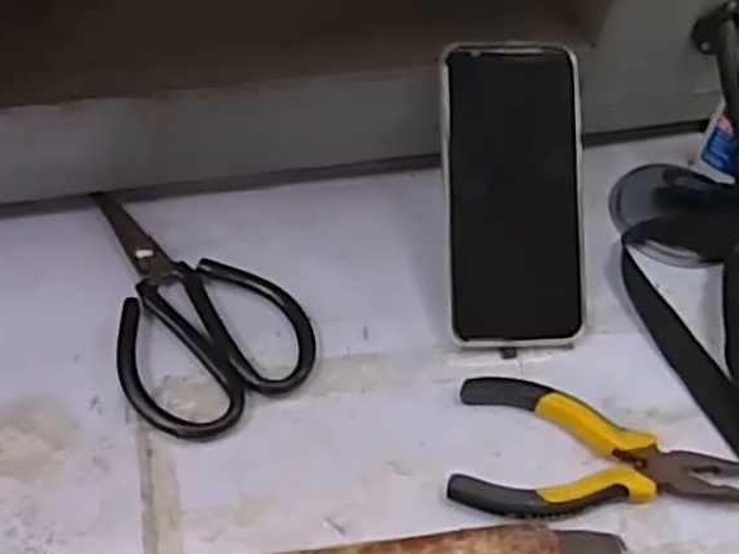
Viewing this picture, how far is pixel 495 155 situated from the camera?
46.5 centimetres

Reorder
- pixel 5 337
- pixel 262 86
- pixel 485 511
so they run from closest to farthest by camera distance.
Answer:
pixel 485 511 → pixel 5 337 → pixel 262 86

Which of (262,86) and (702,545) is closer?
(702,545)

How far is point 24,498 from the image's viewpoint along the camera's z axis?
40.0cm

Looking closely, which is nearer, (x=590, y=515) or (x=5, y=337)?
(x=590, y=515)

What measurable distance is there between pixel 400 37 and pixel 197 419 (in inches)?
9.82

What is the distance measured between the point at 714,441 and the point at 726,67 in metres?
0.21

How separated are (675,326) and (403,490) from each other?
0.19m

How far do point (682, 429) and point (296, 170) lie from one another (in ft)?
0.89

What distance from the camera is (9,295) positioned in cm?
47.0

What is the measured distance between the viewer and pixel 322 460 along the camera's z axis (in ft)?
1.38

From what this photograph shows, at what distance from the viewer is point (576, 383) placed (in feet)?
1.48

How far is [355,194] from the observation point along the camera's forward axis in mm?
527

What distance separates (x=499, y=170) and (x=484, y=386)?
0.391 feet

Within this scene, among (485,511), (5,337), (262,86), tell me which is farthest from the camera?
(262,86)

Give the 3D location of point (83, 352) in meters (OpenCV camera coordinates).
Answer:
(-0.152, 0.040, 0.446)

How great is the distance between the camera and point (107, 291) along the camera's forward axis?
0.47 meters

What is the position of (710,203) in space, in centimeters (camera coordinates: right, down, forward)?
(21.1, -4.5, 52.2)

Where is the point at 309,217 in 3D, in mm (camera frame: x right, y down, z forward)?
(-37, -36, 513)

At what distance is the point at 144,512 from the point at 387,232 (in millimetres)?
211

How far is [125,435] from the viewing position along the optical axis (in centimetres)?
41.9

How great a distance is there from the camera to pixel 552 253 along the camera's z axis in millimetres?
464
